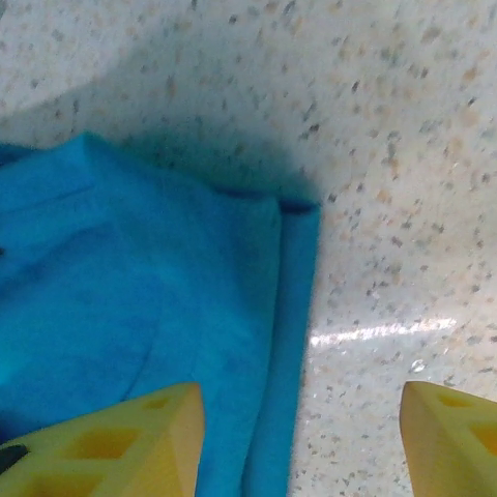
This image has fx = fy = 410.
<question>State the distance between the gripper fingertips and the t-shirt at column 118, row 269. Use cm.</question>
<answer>7.3 centimeters</answer>
